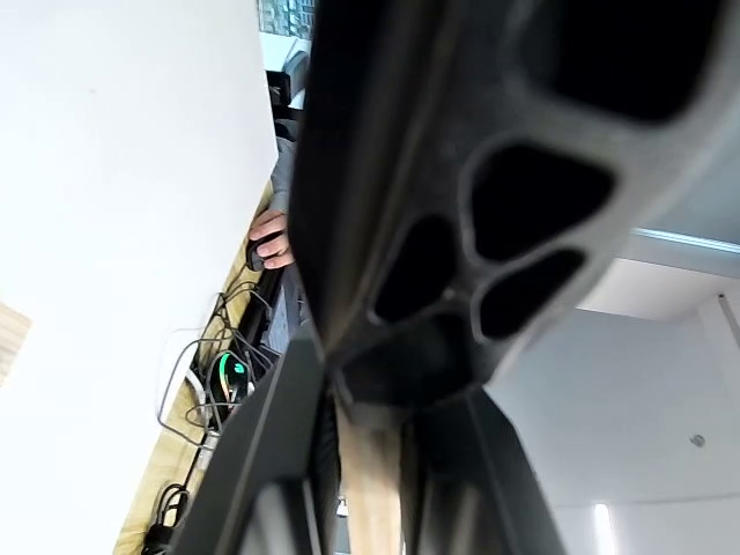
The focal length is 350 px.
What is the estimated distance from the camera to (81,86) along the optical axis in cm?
20.1

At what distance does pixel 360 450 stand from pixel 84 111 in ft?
0.847

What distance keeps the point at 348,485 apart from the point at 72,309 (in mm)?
237

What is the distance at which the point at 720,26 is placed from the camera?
1.31 inches

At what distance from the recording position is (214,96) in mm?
350

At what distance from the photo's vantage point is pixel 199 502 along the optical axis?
0.053 metres

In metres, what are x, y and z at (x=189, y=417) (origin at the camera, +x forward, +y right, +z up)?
(0.417, -0.214, -0.143)

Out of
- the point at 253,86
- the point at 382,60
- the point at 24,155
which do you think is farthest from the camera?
the point at 253,86

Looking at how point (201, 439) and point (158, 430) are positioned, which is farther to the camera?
point (201, 439)

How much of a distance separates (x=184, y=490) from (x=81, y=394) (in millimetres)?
246

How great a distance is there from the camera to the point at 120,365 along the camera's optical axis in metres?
0.276

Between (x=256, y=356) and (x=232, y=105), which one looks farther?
(x=256, y=356)

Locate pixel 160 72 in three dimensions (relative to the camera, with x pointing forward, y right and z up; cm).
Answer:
(26.6, -15.9, 17.1)

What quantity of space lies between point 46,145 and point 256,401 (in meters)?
0.219

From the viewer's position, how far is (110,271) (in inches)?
9.87

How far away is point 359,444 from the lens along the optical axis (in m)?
0.071

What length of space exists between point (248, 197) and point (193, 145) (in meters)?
0.149

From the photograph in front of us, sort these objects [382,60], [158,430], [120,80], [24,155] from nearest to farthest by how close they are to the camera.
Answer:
[382,60], [24,155], [120,80], [158,430]

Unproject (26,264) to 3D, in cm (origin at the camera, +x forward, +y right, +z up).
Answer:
(18.6, -18.4, 1.8)

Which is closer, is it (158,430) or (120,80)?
(120,80)

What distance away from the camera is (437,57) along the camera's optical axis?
0.117 feet

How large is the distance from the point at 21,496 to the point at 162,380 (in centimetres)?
14.3

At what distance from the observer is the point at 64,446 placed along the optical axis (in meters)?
0.232
